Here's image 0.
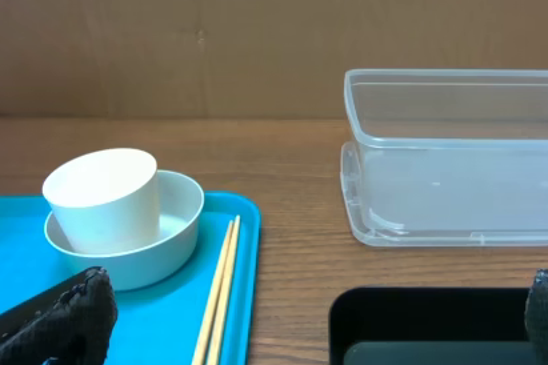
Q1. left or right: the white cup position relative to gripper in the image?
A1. left

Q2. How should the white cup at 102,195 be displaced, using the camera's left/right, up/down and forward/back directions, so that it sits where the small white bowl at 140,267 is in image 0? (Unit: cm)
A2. right: 2.1 cm, down: 5.6 cm, forward: 1.6 cm

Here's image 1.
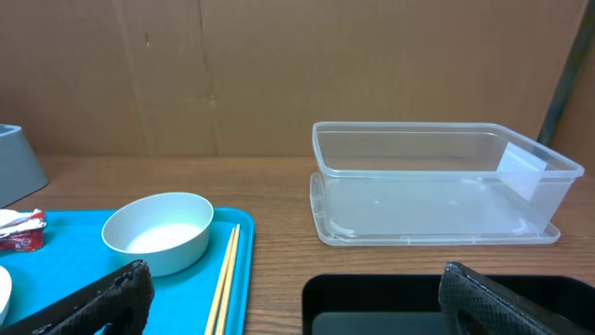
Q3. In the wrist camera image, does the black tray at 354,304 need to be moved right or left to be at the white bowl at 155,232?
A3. left

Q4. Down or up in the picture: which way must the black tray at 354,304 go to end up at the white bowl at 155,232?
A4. up

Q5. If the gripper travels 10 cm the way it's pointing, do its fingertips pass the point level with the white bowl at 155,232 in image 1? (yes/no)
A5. no

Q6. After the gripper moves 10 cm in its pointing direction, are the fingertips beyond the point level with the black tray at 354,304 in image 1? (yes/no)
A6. no

